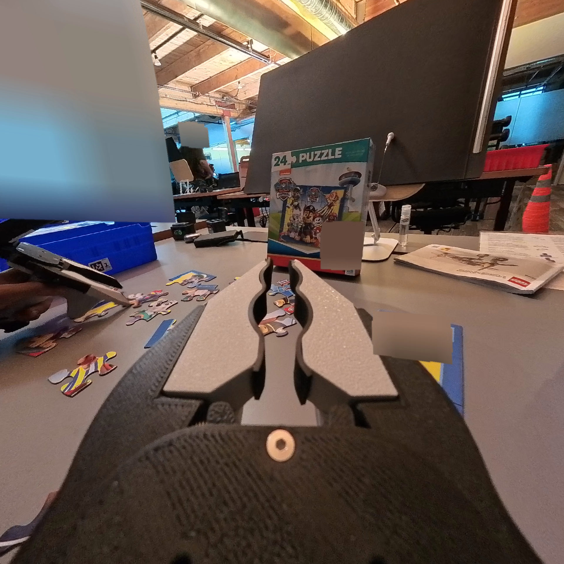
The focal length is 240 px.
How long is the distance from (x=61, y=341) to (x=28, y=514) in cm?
23.6

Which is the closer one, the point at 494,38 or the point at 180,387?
the point at 180,387

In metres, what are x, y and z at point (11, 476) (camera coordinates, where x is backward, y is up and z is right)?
(-0.170, -0.140, -0.194)

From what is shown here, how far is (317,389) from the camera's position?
0.070 m

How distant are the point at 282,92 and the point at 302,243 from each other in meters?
0.370

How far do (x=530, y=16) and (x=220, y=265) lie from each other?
6.747 metres

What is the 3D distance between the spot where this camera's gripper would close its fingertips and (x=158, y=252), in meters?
0.691

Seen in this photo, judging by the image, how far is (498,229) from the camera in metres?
1.584

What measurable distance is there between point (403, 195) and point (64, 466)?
0.506 m

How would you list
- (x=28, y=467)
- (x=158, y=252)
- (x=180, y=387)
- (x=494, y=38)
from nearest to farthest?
(x=180, y=387) < (x=28, y=467) < (x=494, y=38) < (x=158, y=252)

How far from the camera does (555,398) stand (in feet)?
0.590

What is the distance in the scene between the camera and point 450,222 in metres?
1.817

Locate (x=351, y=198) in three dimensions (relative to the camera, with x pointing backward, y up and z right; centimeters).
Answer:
(-38.2, 13.5, 11.2)

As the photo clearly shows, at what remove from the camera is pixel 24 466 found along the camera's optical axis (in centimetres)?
17.6

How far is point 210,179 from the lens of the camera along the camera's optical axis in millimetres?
3045

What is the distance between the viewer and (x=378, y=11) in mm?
3955

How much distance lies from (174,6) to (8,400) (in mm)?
5312

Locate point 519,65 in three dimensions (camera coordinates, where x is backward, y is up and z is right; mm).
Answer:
(-4299, 3936, 4315)

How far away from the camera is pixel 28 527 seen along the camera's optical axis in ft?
0.466

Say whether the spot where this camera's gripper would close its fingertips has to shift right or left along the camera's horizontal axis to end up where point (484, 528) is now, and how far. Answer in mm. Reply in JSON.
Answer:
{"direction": "right", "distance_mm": 34}

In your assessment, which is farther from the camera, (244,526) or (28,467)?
(28,467)

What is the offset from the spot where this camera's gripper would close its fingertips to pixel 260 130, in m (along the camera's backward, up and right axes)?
(-0.416, 0.350, -0.051)

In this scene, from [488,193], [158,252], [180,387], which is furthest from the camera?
[488,193]

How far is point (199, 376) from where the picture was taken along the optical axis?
0.223 ft

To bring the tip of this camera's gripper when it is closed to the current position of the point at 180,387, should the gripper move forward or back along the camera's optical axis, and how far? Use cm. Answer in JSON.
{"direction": "back", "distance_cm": 8.8}

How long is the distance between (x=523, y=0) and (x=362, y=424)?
6.902 meters
